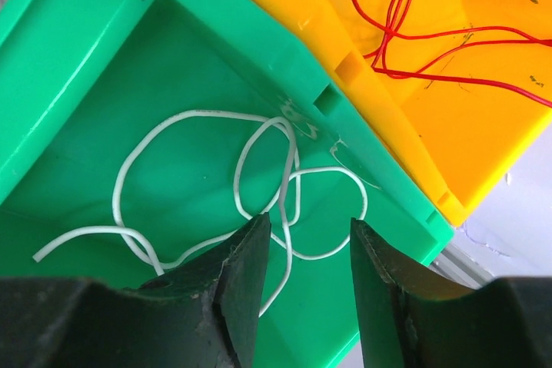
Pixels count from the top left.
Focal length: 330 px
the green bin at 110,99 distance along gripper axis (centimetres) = 2.5
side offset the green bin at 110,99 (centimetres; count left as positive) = +7.7
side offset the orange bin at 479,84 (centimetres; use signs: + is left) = -8.9
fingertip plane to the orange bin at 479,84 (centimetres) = 6.9
